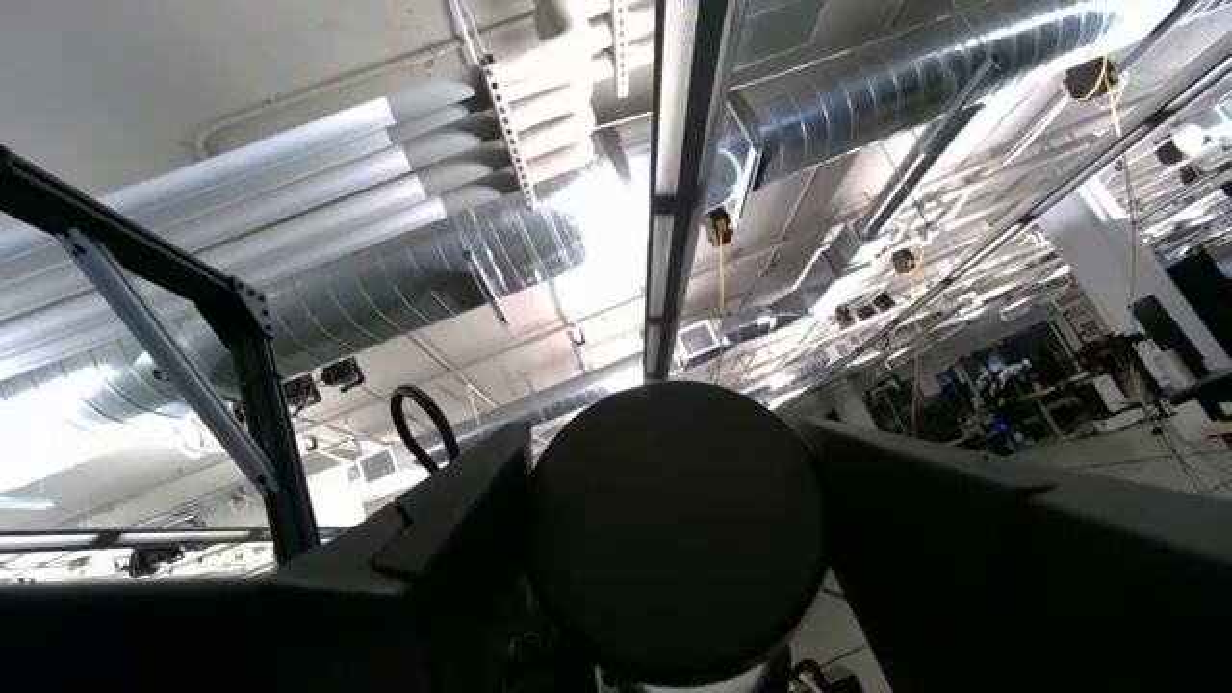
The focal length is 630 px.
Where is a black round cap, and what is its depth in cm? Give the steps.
Position in the image: (678, 566)
Edge pixels: (534, 534), (821, 534)
Size in pixels = 821 - 534 = 287 px
Real size ≈ 4.2 cm
Depth = focal length * real size / size in pixels = 630 * 4.2 / 287 = 9.2 cm
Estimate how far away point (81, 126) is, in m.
1.83
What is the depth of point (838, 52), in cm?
293.0
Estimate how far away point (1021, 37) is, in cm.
276.0
